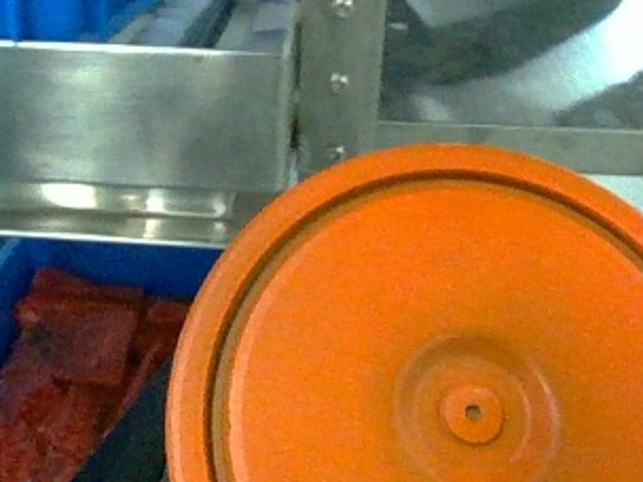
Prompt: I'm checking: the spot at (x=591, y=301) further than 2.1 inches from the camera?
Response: yes

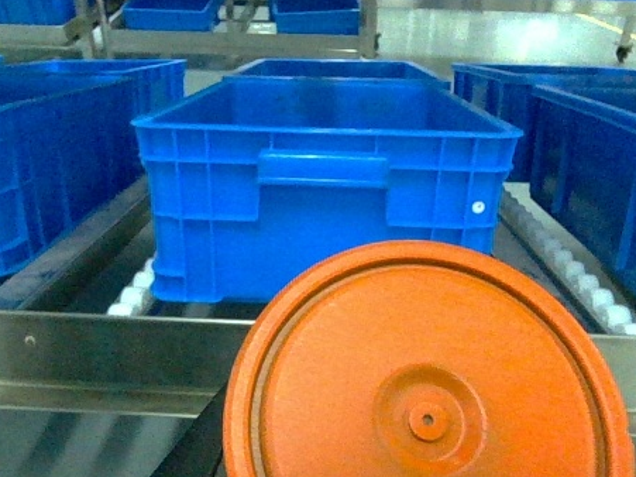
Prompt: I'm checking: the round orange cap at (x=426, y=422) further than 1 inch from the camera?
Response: yes

